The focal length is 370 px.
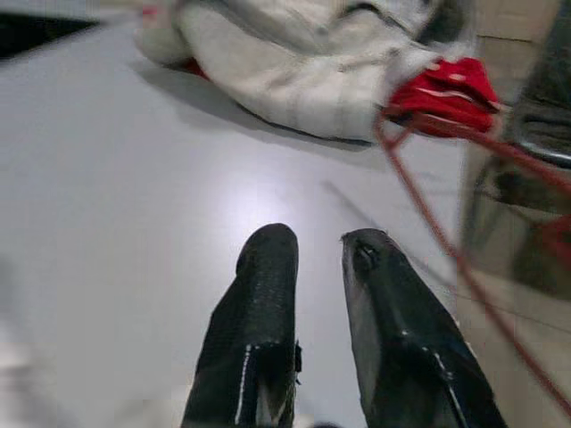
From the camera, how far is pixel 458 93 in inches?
16.52

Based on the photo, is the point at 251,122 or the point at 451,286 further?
the point at 251,122

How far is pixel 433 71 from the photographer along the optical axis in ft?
1.425

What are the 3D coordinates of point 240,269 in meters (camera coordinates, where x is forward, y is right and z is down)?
(0.077, -0.010, 0.011)

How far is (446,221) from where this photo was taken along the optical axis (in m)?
0.301

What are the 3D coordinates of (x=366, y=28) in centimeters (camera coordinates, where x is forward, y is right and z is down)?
(47.1, 10.6, -25.1)

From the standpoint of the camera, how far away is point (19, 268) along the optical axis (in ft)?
0.884

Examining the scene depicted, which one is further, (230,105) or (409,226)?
(230,105)

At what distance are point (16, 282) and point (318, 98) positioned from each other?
30.5 centimetres

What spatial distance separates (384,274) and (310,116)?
321 mm

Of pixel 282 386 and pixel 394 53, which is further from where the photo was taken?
pixel 394 53

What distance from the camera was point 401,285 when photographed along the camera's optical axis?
68mm

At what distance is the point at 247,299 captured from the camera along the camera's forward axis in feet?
0.212

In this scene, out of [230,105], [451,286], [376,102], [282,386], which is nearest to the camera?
[282,386]

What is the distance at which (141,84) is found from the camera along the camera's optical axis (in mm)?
496

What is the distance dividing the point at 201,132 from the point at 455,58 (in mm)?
384

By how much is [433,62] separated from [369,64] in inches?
4.31

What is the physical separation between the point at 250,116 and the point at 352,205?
18.6 cm

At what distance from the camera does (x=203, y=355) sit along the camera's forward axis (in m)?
0.059

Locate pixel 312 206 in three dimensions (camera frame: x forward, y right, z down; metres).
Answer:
(0.317, 0.023, -0.009)

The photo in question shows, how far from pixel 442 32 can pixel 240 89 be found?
371 mm

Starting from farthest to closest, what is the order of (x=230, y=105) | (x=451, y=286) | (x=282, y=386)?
(x=230, y=105)
(x=451, y=286)
(x=282, y=386)

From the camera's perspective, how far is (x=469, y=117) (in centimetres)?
38.7
